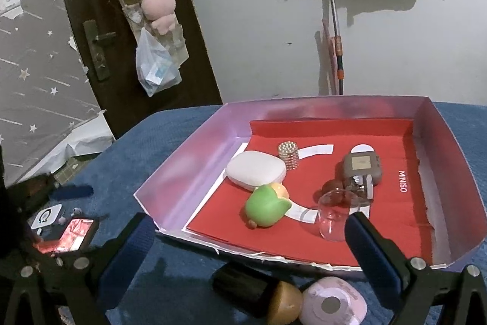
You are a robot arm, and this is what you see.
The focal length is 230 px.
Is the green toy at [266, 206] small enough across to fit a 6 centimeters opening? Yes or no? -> Yes.
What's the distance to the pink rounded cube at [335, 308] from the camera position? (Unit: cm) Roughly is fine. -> 13 centimeters.
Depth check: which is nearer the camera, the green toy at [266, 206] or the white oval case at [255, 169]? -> The green toy.
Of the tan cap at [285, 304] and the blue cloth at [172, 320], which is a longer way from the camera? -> The blue cloth.
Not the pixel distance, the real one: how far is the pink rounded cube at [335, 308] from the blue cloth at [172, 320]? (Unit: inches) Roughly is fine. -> 6 inches.
